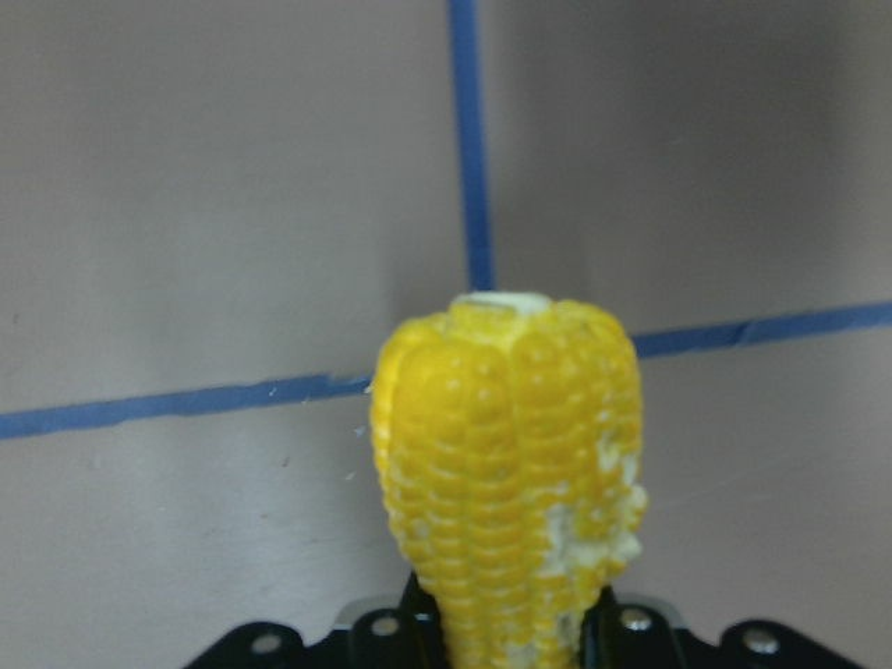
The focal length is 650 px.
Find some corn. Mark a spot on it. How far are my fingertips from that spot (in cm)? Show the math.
Where the fingertips would meet: at (499, 568), depth ≈ 16.0 cm
Corn: at (506, 396), depth ≈ 11.0 cm
Forward = object depth − fingertip depth = 11.0 − 16.0 = -5.0 cm
Right of the fingertips ≈ -0.3 cm
Down from the fingertips ≈ -4.7 cm
Straight-line distance = √(forward² + right² + down²) = √((-5.0)² + (-0.3)² + (-4.7)²) = 6.9 cm
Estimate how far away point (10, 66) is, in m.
0.223
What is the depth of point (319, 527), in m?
0.257
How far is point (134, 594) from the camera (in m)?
0.255
